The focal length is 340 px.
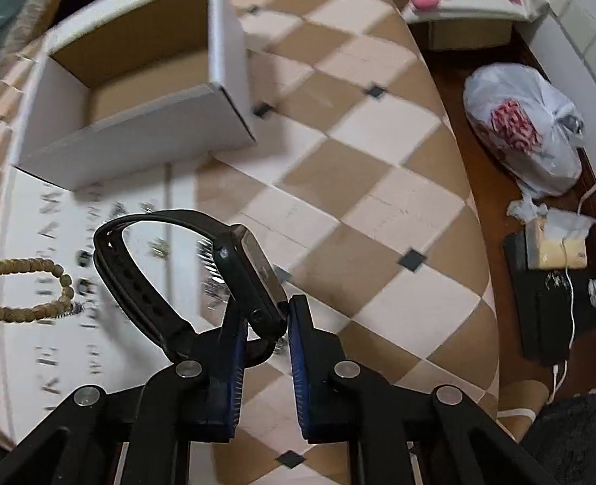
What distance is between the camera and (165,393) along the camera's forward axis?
6.7 centimetres

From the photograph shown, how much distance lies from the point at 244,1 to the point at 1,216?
0.353 m

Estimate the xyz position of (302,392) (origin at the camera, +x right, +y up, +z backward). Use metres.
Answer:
(0.002, -0.038, -0.078)

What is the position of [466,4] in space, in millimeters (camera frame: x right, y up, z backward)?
(362, 471, -490)

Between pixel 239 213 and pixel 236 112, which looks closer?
pixel 236 112

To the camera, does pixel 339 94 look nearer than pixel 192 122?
No

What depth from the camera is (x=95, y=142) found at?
18.4cm

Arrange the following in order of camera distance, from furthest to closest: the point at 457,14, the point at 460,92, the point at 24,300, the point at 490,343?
the point at 460,92
the point at 457,14
the point at 24,300
the point at 490,343

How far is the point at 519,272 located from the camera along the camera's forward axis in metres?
0.563

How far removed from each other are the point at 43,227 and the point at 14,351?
0.134 meters

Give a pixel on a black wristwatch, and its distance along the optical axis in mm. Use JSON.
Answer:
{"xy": [256, 271], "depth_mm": 99}

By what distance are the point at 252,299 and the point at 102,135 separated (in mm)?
161

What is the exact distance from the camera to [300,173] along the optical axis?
21.7 centimetres

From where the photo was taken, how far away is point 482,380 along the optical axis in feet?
0.568

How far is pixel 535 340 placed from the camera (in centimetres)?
53.0

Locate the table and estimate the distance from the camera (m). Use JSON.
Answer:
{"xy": [328, 229], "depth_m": 0.207}

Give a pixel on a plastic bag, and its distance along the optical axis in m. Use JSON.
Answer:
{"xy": [525, 126], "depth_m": 0.452}

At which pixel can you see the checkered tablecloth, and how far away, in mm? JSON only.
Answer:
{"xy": [351, 132], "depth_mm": 216}

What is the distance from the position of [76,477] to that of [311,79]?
256mm

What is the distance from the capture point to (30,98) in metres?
0.192

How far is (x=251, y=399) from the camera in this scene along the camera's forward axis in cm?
19.5

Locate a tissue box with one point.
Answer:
(557,246)
